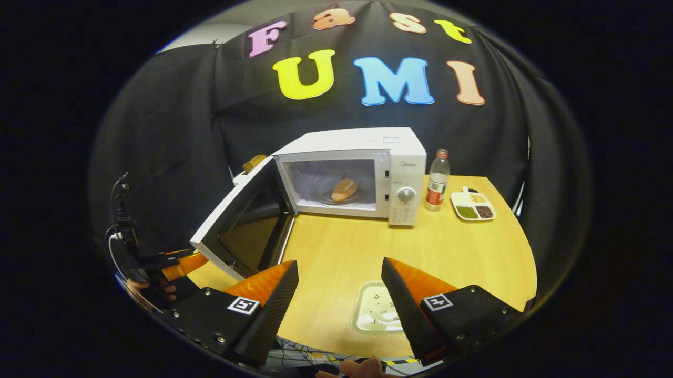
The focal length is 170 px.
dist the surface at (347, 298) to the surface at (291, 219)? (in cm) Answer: 32.7
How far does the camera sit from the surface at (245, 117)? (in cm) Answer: 77.6
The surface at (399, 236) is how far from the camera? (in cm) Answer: 42.8
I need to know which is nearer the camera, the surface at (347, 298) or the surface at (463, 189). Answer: surface at (347, 298)
